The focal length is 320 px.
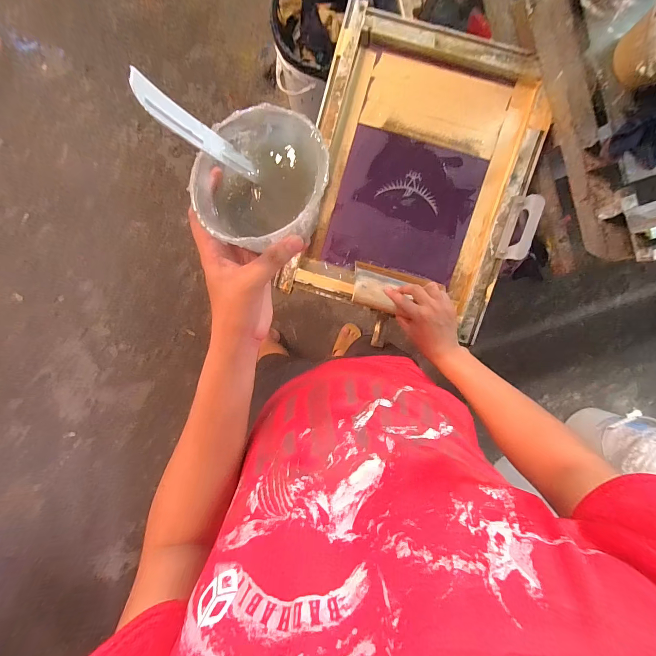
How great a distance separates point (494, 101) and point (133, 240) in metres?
1.240

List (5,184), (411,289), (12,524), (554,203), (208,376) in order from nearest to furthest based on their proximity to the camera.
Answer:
1. (208,376)
2. (411,289)
3. (554,203)
4. (5,184)
5. (12,524)

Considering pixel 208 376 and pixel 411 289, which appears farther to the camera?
pixel 411 289

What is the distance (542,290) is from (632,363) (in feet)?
1.628

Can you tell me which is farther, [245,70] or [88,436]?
[88,436]

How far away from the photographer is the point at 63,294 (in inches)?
49.38

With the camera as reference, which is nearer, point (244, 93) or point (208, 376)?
point (208, 376)

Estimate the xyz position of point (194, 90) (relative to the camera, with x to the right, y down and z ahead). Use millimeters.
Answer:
(-488, -872, 1173)

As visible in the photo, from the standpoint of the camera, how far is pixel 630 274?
4.282ft

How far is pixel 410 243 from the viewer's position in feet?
2.158

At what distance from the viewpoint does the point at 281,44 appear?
2.887ft

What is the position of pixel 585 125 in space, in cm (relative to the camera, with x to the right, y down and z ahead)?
(43.0, -33.9, 53.5)

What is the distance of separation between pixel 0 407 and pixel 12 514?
454 millimetres

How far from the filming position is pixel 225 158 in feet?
0.901

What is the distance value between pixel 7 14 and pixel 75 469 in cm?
167.2

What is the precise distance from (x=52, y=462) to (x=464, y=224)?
1.695m

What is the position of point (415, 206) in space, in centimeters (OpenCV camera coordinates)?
(17.6, -24.5, 64.5)

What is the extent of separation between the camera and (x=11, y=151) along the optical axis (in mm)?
1154

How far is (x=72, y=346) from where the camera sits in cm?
127.9

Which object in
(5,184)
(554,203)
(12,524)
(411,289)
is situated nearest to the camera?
(411,289)

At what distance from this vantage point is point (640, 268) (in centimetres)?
130.2

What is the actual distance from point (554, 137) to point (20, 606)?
8.221 feet

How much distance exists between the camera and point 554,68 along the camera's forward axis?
0.546 m
